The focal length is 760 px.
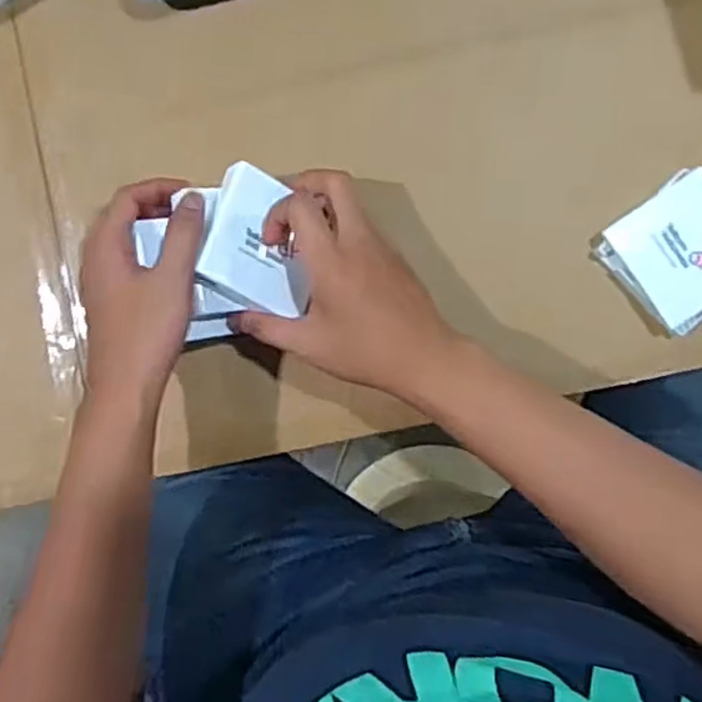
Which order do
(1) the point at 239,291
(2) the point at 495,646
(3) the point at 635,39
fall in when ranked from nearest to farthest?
(2) the point at 495,646
(1) the point at 239,291
(3) the point at 635,39

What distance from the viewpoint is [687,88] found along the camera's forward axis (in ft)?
1.811

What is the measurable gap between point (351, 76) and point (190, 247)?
21.6cm

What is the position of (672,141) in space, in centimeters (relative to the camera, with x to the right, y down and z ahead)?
(24.1, -15.8, 56.3)

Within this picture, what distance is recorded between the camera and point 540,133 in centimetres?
59.4

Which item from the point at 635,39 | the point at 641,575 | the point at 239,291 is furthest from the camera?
the point at 635,39

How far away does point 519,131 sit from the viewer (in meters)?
0.597

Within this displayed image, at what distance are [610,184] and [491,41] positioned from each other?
0.144m

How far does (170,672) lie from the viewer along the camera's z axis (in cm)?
56.3

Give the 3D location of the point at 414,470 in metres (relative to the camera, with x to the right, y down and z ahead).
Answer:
(0.105, 0.195, 1.298)

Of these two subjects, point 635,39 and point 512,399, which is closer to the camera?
point 512,399

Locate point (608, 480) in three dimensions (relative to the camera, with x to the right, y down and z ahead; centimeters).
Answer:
(14.7, 7.2, 44.3)

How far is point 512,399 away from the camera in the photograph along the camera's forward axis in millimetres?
468

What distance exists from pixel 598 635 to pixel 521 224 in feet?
1.070

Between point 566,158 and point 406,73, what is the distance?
0.471 feet

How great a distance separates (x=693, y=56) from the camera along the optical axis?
546 mm

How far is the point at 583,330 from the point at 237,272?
0.281 metres

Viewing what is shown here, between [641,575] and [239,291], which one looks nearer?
[641,575]

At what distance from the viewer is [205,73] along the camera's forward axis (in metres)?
0.570

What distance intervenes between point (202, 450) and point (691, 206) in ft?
1.298

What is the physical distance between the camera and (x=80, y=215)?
1.865 feet

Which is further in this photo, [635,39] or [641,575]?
[635,39]

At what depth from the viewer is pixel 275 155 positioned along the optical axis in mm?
607
